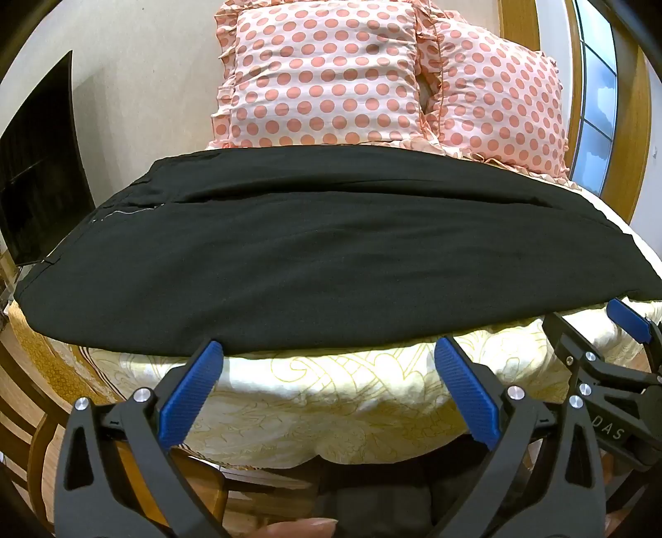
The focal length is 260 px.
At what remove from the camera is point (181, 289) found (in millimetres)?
138

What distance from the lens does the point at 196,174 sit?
32.0 cm

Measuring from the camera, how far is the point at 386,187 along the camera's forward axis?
0.255 m

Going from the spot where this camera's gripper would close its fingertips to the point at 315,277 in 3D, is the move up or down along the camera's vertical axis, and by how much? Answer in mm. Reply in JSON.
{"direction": "up", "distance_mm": 31}

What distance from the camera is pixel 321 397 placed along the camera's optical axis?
0.103m

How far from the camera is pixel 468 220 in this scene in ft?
0.694

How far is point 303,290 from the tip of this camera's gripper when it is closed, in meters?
0.030

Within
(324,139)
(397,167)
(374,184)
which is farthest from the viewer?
(324,139)

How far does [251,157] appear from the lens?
0.366 m

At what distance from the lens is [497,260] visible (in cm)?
16.1

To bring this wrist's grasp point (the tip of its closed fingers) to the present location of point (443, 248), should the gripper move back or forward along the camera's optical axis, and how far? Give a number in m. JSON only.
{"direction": "forward", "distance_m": 0.045}

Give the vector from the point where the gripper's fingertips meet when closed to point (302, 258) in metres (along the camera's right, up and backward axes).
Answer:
(-0.018, 0.044, -0.036)

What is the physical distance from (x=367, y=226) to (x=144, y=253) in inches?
7.27

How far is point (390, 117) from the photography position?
0.432 metres

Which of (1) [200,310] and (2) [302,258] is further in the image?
(2) [302,258]

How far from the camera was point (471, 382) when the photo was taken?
74 mm

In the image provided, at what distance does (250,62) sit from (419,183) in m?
0.460

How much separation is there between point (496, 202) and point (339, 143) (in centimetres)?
32.6

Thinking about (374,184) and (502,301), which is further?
(374,184)

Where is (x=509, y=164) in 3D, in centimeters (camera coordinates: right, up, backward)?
(41.6, 24.7, -44.2)

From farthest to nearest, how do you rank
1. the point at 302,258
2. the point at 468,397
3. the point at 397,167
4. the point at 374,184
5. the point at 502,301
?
the point at 397,167 → the point at 374,184 → the point at 302,258 → the point at 502,301 → the point at 468,397

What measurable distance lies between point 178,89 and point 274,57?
0.321m

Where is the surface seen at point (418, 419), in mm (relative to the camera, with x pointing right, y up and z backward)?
(45, -76, -109)

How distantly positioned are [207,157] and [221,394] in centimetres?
46.0

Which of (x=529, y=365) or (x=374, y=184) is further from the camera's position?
(x=374, y=184)

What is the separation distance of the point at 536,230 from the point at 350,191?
0.211 m

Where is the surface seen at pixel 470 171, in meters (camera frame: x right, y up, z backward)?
(0.210, 0.149, -0.318)
